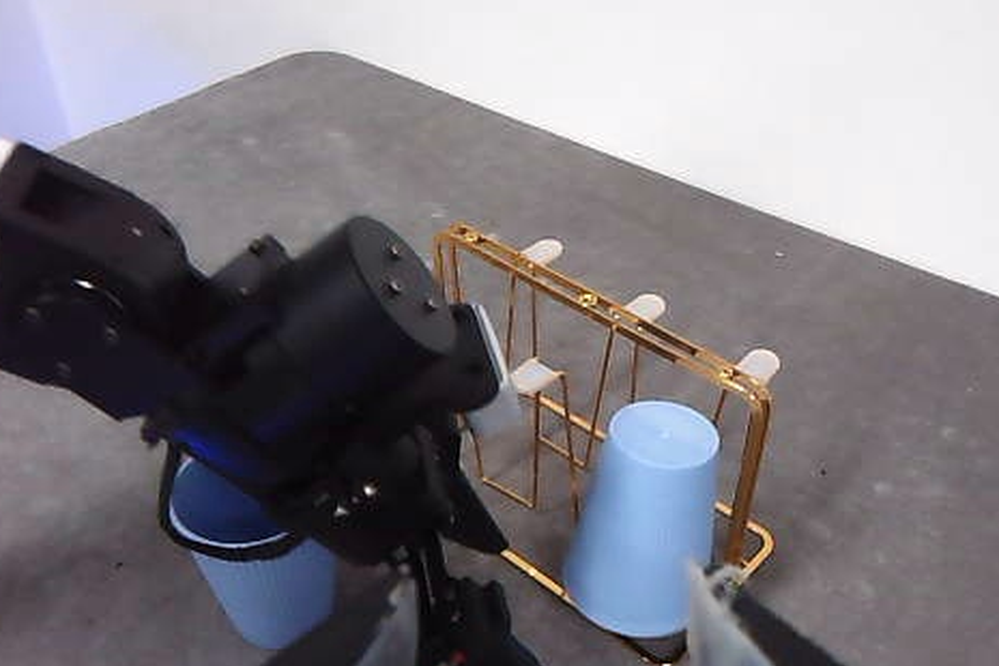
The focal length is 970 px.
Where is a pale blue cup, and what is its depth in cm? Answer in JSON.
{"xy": [649, 503], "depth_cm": 46.9}
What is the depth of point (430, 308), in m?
0.343
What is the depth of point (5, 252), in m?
0.287
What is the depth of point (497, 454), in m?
0.669
